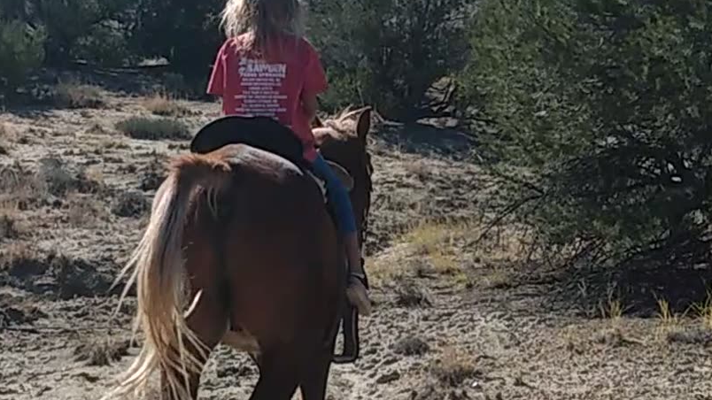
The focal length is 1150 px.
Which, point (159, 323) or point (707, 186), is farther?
point (707, 186)

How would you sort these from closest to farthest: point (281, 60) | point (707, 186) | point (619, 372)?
point (281, 60) → point (619, 372) → point (707, 186)

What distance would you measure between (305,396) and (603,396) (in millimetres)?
2853

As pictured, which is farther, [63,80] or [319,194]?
[63,80]

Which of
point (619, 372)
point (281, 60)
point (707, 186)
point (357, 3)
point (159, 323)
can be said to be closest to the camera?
point (159, 323)

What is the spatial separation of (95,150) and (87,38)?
20251 mm

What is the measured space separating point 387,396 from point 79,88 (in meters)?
26.4

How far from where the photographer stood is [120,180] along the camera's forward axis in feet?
57.0

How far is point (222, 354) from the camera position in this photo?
8.75m

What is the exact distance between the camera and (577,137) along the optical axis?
10.3 meters

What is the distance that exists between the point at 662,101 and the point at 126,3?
108ft

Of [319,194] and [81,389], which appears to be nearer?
[319,194]

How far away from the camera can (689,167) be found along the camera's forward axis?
1035 centimetres

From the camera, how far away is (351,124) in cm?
640

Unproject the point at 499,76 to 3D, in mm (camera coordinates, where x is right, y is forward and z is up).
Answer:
(1388, 11187, 1195)

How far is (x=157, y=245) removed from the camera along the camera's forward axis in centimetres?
410

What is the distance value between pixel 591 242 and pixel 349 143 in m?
5.25

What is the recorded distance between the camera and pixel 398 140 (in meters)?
24.5

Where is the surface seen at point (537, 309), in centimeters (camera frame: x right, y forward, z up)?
(154, 991, -93)

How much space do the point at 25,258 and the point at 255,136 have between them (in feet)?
25.4

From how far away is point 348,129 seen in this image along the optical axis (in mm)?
6361

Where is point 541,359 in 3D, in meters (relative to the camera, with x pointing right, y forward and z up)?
(1.29, 8.07, -1.11)

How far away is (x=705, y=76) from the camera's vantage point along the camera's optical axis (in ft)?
30.3
